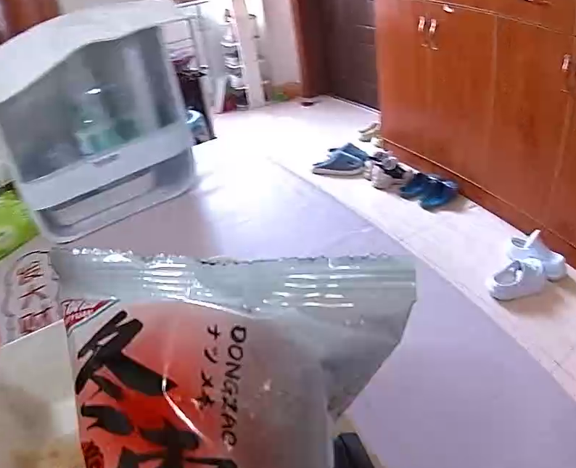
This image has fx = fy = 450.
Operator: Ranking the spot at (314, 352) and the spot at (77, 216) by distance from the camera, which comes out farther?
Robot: The spot at (77, 216) is further.
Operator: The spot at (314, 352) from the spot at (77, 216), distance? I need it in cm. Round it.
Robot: Around 58 cm.
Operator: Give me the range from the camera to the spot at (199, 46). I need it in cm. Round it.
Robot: It's 297 cm away.
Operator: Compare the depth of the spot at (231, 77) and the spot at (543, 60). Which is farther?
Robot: The spot at (231, 77), by depth.
